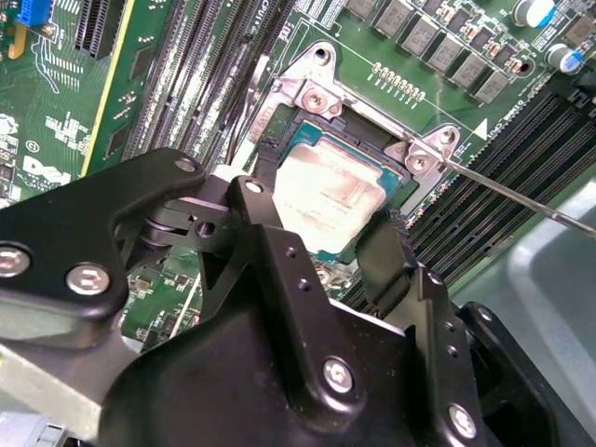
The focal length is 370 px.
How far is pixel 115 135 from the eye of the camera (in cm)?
12.4

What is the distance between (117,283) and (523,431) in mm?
97

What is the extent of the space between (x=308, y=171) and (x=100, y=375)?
0.100 metres

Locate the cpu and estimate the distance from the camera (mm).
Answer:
[328,190], 145 mm

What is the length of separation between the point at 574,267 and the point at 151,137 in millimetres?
172

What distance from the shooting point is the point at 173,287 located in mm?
192

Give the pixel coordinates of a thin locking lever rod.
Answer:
(521,197)

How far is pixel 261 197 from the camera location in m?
0.104

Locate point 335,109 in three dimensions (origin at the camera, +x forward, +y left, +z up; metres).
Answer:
(0.133, -0.014, 0.040)

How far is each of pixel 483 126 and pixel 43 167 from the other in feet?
0.580

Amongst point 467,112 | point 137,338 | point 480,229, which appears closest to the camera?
point 467,112

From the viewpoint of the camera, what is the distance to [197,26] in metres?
0.118

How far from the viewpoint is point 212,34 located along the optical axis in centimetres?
12.0

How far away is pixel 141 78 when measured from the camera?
12.0 cm

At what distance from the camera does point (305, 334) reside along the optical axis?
6.5cm

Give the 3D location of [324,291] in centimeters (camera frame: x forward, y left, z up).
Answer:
(7.8, -0.6, -1.5)

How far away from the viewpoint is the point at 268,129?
0.139m

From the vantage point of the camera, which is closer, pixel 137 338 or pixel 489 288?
pixel 489 288

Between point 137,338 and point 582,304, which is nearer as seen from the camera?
point 582,304
